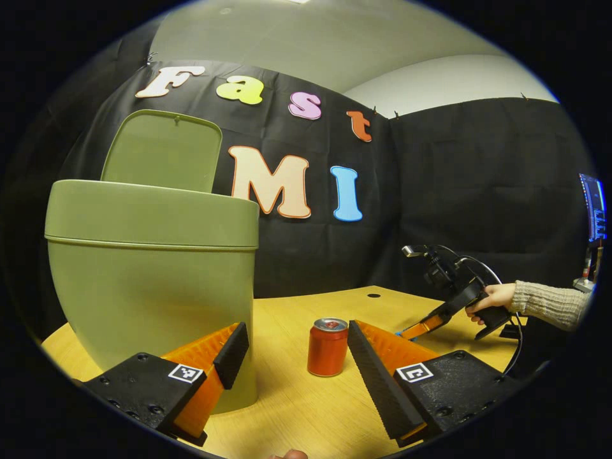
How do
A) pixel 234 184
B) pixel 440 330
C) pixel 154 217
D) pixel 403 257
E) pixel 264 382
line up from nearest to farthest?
pixel 154 217 → pixel 264 382 → pixel 440 330 → pixel 234 184 → pixel 403 257

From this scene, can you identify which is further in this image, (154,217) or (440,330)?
(440,330)

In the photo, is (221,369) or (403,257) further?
(403,257)

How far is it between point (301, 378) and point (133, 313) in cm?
27.3

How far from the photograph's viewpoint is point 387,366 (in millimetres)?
72

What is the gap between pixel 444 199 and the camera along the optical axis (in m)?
0.801

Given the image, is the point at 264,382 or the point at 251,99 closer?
the point at 264,382

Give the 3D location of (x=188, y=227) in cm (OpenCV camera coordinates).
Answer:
(-7.9, -0.2, 12.2)

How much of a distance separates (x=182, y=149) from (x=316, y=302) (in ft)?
2.119

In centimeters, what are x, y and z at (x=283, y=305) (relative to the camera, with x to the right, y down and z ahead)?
(-7.3, 28.1, 62.6)

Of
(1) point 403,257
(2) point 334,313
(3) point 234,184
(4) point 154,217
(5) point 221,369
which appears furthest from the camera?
(1) point 403,257

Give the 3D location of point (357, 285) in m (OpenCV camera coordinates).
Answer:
(0.245, 0.295, 0.904)

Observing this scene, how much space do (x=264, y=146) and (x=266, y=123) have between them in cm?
13.2

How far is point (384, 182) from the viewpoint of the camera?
96.0 centimetres

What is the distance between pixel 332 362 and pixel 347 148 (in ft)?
3.126

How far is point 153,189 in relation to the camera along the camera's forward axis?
103 mm

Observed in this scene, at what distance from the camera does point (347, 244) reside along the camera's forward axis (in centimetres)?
87.6

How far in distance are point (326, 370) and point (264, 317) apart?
0.971 feet

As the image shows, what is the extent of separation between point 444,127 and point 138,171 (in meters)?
1.317

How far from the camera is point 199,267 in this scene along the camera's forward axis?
0.423ft

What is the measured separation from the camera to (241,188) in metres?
0.667

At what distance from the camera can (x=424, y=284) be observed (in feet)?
2.600

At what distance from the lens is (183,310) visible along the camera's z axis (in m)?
0.121
